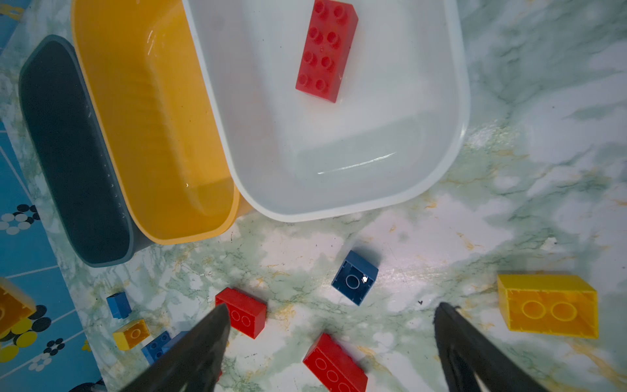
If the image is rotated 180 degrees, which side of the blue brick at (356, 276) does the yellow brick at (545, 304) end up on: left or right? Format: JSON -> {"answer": "left"}
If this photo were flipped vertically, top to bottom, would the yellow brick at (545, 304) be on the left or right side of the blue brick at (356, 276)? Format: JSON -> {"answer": "right"}
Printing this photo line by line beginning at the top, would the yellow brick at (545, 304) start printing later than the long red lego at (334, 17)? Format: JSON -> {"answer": "yes"}
